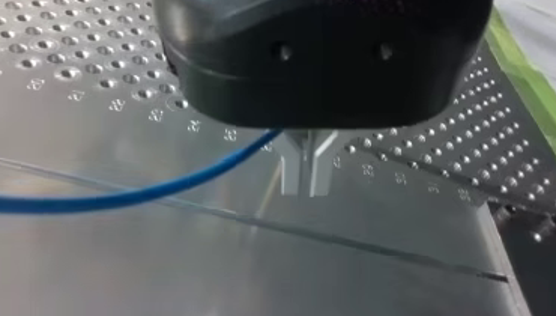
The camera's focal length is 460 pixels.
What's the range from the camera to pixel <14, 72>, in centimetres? That's 22.9 centimetres.
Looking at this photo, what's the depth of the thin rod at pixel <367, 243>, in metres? I'd say 0.217 metres.
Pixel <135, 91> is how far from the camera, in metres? Maybe 0.246 metres.
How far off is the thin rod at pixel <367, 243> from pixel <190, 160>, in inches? Straight line: 3.7 inches.
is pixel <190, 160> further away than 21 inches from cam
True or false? false
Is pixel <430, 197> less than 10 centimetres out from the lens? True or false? false
